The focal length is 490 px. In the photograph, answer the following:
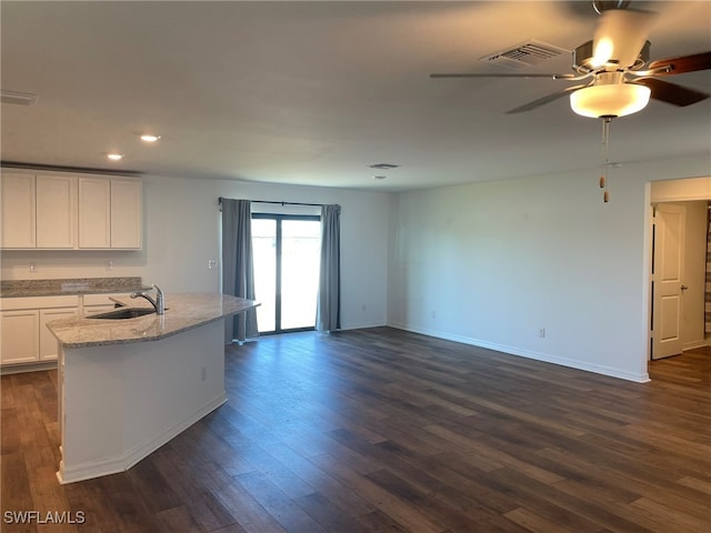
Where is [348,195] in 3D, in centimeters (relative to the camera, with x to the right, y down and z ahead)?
(-13, -123, 848)

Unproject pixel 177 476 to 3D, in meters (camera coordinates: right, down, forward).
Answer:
(-1.14, 1.34, 3.12)

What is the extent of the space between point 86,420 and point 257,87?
2.34m

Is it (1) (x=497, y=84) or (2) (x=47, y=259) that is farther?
(2) (x=47, y=259)

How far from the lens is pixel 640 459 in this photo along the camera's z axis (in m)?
3.45

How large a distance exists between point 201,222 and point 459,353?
4.11m

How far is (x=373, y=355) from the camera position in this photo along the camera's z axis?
659 centimetres

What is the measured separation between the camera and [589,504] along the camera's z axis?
9.30 feet

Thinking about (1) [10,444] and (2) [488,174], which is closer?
(1) [10,444]

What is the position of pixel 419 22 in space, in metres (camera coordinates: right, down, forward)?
(0.26, -1.01, 2.02)

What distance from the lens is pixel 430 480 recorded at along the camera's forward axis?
3.12 m

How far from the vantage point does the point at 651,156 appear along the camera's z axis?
4.97m

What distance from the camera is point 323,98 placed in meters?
3.05

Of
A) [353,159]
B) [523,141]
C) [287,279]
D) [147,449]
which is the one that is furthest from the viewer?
[287,279]

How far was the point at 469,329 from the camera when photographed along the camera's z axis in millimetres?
7438

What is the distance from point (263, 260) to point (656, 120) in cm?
562

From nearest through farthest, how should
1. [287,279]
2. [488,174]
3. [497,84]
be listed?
[497,84] → [488,174] → [287,279]

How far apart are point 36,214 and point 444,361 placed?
5222 mm

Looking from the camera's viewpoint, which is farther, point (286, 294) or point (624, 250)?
point (286, 294)

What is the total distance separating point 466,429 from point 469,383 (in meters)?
1.35

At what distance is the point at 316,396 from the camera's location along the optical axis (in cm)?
479

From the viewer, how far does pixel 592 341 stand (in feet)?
19.1

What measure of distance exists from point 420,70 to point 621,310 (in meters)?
4.28
